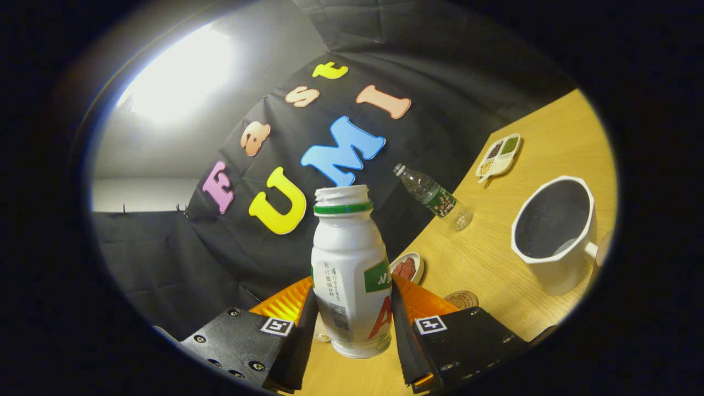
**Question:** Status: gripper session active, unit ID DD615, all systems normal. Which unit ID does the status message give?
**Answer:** The unit ID is DD615.

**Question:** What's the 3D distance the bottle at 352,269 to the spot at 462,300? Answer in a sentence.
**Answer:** My estimate is 7.6 inches.

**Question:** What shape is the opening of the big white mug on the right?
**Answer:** Polygonal, with several straight sides

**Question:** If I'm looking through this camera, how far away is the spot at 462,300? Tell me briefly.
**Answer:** About 6.9 inches from the camera.

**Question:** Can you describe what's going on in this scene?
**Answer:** A gripper with orange fingers is holding a white bottle over a light wooden table. A clear bottle, a white mug and some small dishes are on the table, and colourful letters spelling "Fast UMI" are fixed to a black cloth backdrop. A bright light shines from above on the left.

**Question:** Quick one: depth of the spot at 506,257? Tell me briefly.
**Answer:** 6.6 inches.

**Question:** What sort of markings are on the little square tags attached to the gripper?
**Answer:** They have black-and-white blocky patterns, like printed tracking markers.

